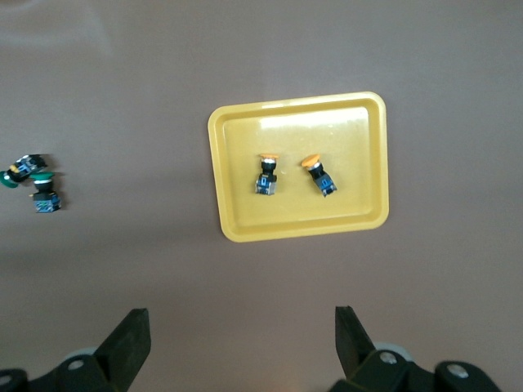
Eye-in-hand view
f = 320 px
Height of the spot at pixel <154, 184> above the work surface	0.0 cm
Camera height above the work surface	63.2 cm
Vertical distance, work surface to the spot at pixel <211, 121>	2.2 cm
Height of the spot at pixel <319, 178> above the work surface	3.8 cm
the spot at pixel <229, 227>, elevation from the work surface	2.6 cm
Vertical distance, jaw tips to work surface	48.2 cm
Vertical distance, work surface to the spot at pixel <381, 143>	1.8 cm
